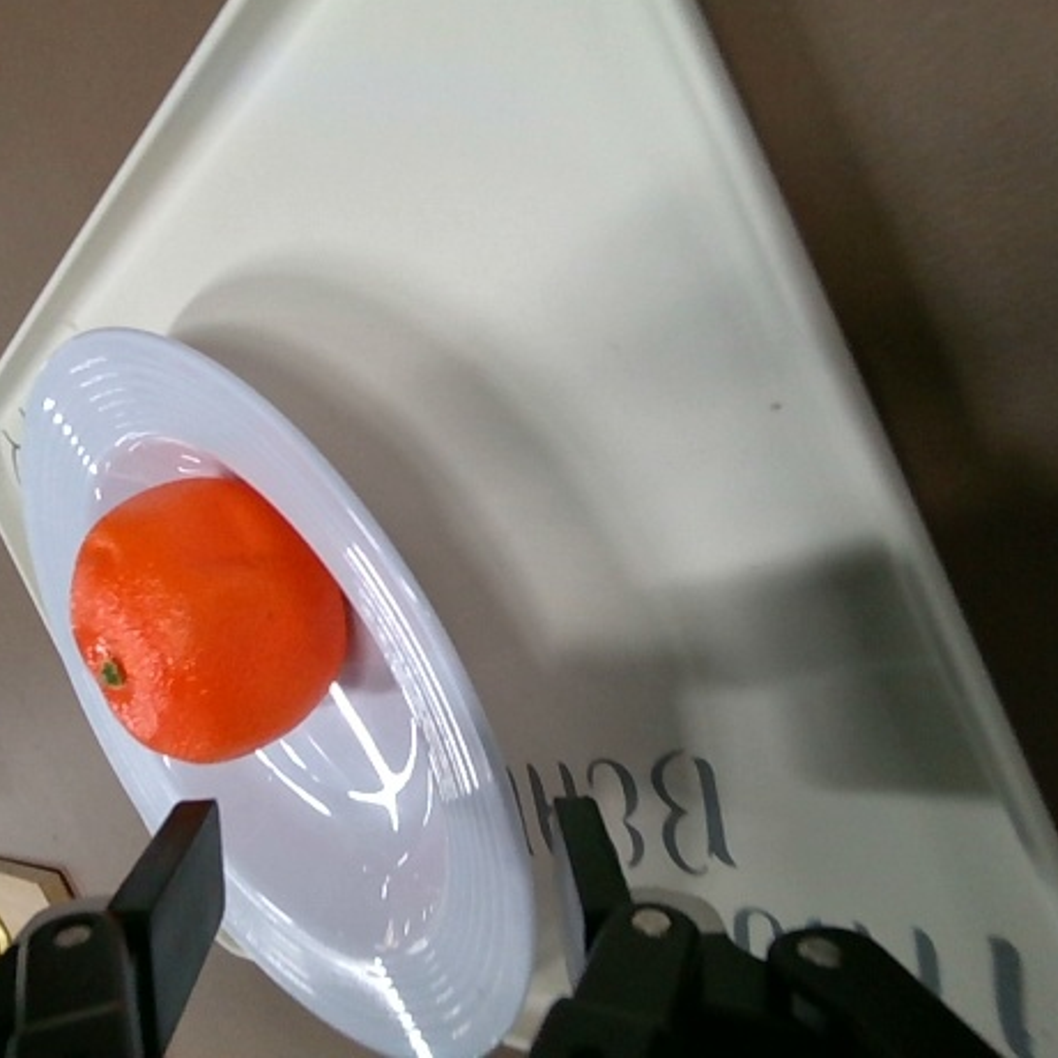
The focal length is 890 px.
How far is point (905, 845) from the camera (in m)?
0.156
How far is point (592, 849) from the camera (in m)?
0.135
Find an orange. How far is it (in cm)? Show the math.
Location: (205, 610)
Opposite edges: (120, 504), (287, 733)
Size in pixels = sqrt((287 - 120)^2 + (733 - 504)^2) = 283 px
True size ≈ 7.1 cm
Distance from the camera = focal length * true size / size in pixels = 890 * 7.1 / 283 = 22.3 cm
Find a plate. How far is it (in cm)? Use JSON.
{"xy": [376, 849], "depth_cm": 26.0}
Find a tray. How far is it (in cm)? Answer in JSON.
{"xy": [456, 201], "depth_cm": 17.3}
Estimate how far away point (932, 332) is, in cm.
12.7
